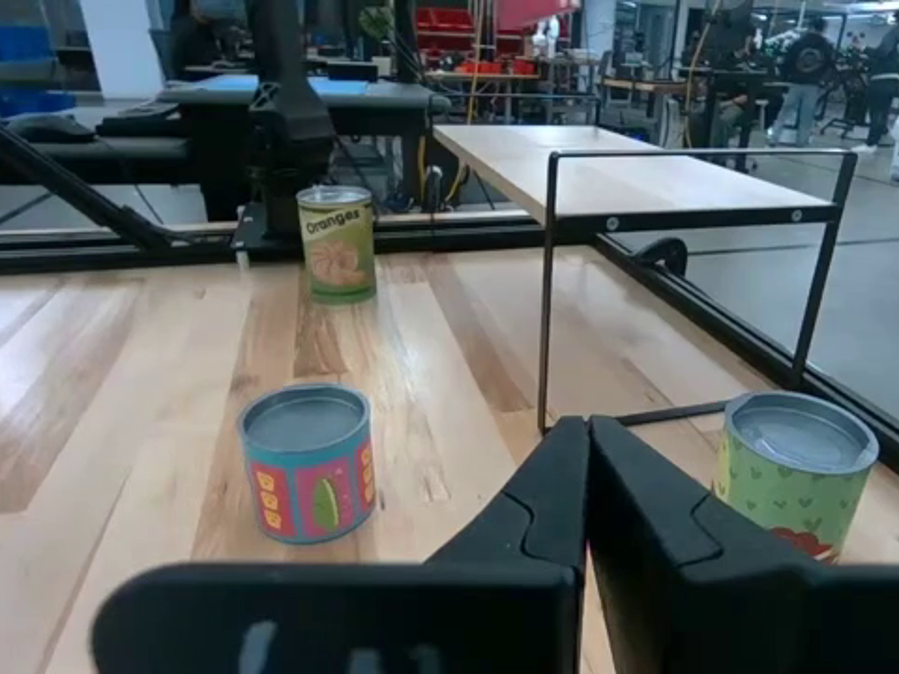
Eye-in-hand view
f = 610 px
Which way across the photo must the green-labelled can at pixel (x=798, y=450) be dragged so that it reaches the black frame rail at pixel (x=579, y=225)? Answer right or left. Answer: left
Is the green-labelled can at pixel (x=798, y=450) located up or down from the black frame rail at pixel (x=579, y=225), as seen in the picture? Answer: down
